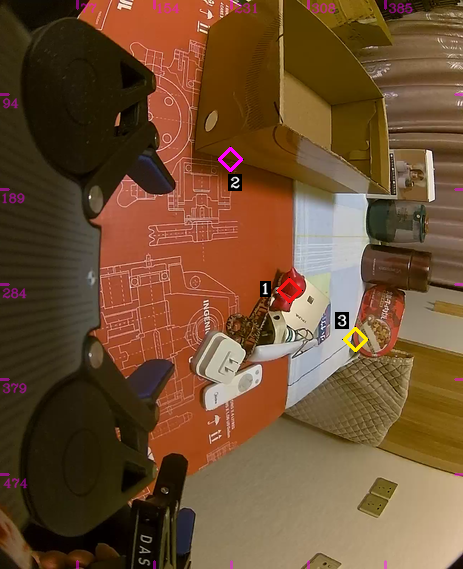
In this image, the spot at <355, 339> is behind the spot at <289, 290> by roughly 28.5 centimeters.
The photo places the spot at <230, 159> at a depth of 31.9 centimeters.
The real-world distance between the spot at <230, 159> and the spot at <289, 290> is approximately 21.4 centimeters.
